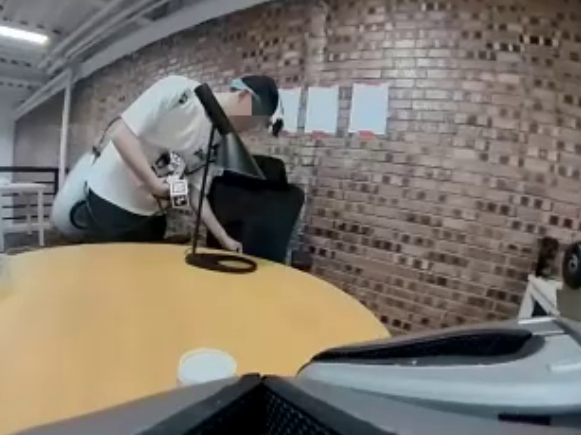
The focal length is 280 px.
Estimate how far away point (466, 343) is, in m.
0.111
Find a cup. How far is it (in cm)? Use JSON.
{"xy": [207, 365], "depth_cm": 26.7}
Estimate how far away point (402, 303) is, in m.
1.558
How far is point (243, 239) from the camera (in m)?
1.516
